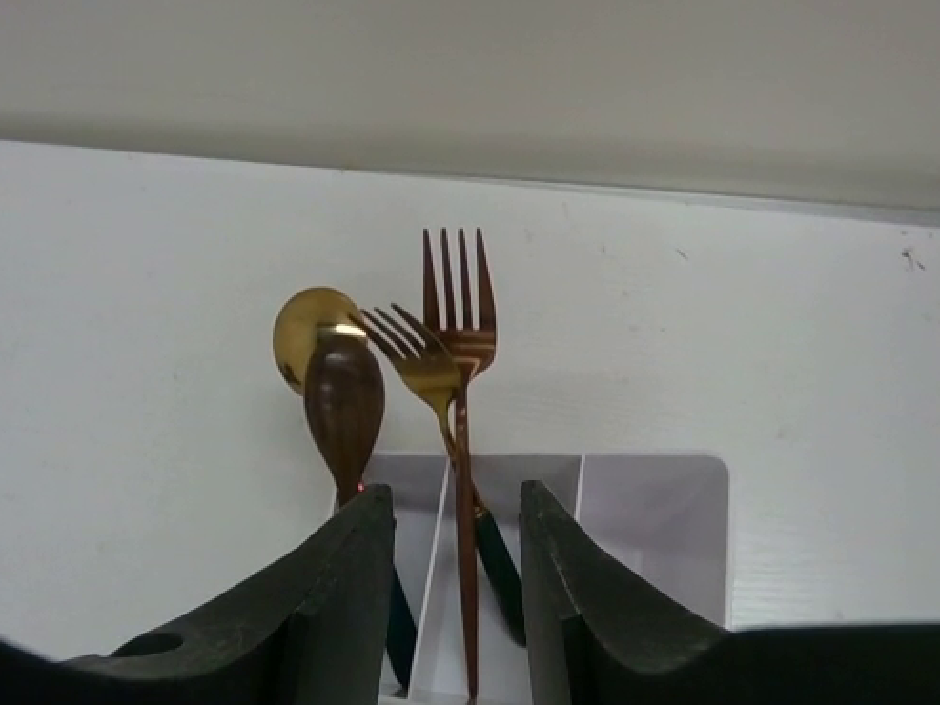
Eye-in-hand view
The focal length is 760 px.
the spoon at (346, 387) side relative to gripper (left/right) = left
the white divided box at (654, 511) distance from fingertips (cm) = 17.7
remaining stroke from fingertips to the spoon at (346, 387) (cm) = 11.0
